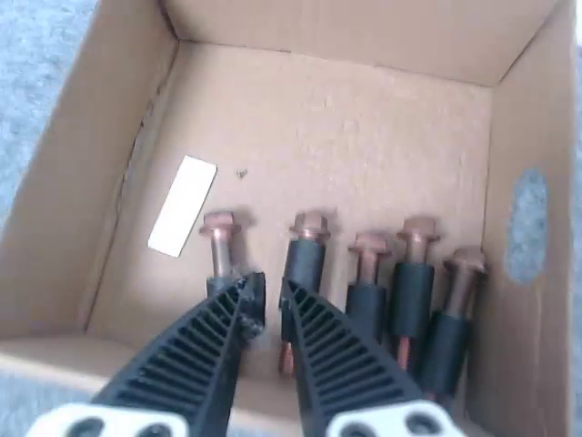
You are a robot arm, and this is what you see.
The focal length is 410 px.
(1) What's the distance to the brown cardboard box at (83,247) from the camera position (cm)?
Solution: 18.1 cm
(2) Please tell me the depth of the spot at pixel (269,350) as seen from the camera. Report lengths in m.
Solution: 0.191 m
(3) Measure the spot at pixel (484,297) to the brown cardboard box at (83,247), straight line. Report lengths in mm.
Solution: 183 mm
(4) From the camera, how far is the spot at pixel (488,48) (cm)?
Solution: 20.4 cm
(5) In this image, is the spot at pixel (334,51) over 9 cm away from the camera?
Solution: Yes
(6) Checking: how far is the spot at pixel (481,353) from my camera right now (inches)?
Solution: 7.4 in
